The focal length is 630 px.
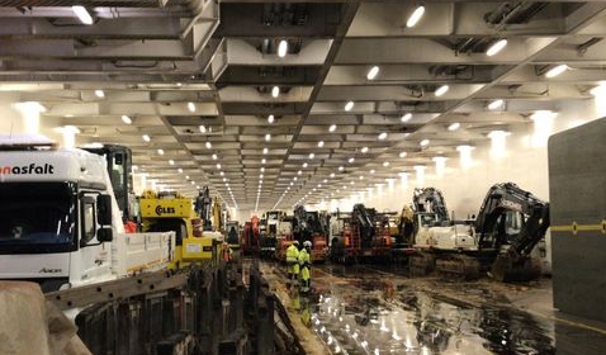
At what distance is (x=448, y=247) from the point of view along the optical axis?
28.5 metres

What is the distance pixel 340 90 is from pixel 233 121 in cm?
586

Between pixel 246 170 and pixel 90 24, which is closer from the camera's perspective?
pixel 90 24

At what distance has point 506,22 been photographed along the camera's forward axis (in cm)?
1474

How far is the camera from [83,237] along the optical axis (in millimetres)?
8052

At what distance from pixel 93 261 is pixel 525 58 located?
13396 millimetres

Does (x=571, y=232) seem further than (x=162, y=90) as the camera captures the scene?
No

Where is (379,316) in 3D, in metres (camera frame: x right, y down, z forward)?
(1.92, 3.47, 15.57)

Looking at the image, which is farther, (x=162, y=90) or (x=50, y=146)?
(x=162, y=90)

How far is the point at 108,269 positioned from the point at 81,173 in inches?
63.7

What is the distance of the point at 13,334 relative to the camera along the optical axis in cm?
309

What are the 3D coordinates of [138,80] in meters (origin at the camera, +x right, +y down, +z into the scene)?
(-4.38, -2.58, 16.78)

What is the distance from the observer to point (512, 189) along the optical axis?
78.4ft

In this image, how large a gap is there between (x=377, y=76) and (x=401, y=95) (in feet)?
9.06

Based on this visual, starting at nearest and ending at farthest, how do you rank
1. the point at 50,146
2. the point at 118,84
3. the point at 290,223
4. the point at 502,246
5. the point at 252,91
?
1. the point at 50,146
2. the point at 118,84
3. the point at 252,91
4. the point at 502,246
5. the point at 290,223

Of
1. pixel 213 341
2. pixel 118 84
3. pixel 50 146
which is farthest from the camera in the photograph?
pixel 118 84

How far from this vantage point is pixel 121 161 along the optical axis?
13950mm

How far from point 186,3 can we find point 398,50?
7874mm

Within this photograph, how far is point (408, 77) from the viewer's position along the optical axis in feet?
65.0

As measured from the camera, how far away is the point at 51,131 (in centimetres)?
2386

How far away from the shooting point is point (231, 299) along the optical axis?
337 inches

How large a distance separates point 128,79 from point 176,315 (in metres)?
10.4

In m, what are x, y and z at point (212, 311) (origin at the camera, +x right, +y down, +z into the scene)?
(-1.16, 1.72, 8.00)
